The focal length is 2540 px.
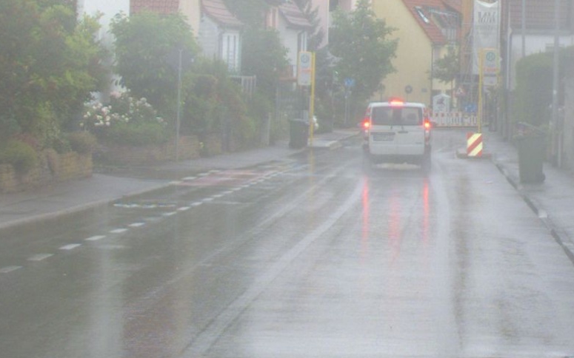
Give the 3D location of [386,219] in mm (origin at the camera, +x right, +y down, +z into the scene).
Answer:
(2657, 1060, 67340)

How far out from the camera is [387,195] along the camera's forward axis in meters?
67.3

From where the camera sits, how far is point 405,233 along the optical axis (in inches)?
2651

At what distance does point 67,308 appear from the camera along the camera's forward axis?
43945 millimetres

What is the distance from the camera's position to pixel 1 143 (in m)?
42.9

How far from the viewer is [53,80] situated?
4421 cm

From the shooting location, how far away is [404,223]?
67343mm

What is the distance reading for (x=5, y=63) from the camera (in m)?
43.4

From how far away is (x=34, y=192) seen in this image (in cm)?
3973

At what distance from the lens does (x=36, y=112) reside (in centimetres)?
4386

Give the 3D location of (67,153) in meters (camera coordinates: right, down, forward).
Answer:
(-4.01, -0.47, 46.37)

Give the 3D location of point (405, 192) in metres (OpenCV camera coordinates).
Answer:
(3.15, 0.35, 67.41)
